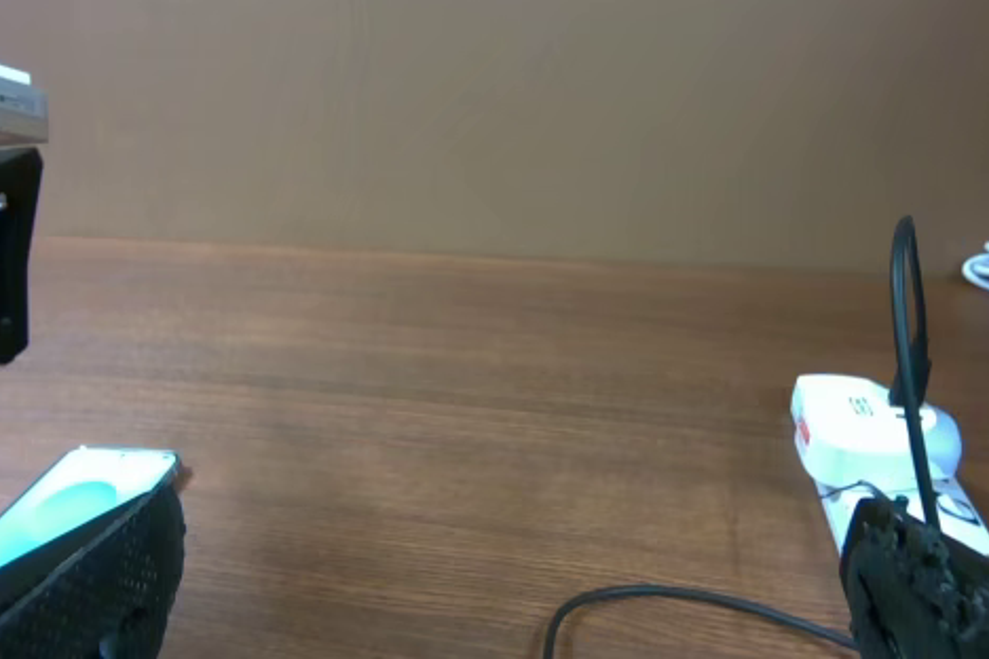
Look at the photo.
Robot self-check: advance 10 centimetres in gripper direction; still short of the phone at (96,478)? yes
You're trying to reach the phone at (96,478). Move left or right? left
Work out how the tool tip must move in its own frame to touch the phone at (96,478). left by 22.8 centimetres, then down by 18.0 centimetres, then forward by 21.5 centimetres
